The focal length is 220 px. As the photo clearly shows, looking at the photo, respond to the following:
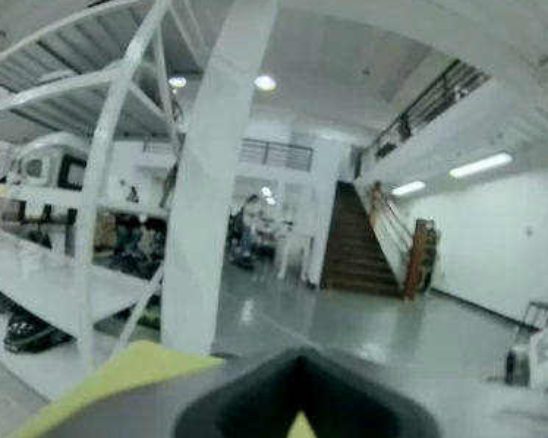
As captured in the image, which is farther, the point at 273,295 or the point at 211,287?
the point at 273,295

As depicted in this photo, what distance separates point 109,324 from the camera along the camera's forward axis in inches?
47.86

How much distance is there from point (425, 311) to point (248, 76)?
10.175 ft

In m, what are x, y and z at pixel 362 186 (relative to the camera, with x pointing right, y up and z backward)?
(2.423, 0.921, -5.777)

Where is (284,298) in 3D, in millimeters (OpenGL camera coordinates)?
(112, -861, -2297)

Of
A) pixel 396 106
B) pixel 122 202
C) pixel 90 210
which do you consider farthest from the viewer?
pixel 396 106

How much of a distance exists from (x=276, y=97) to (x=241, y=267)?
5502 mm

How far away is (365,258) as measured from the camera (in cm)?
347.5

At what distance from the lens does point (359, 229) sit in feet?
13.794

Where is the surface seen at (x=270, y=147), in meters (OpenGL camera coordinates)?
(-0.129, 2.207, -6.683)

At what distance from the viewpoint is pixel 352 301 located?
250.6 centimetres

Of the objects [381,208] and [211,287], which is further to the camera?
[381,208]

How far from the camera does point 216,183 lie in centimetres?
102.5

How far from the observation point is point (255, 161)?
660.7cm

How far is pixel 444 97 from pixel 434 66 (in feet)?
7.922

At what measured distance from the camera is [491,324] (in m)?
1.845

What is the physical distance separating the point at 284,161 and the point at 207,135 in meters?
5.896

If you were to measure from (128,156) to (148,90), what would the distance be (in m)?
6.139

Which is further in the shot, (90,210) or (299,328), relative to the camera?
(299,328)

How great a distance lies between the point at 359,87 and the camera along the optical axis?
6.120 m

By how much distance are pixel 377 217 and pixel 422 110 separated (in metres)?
2.506

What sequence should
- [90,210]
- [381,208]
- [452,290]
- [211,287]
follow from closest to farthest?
[90,210] < [211,287] < [452,290] < [381,208]

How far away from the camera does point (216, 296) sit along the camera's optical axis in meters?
1.156
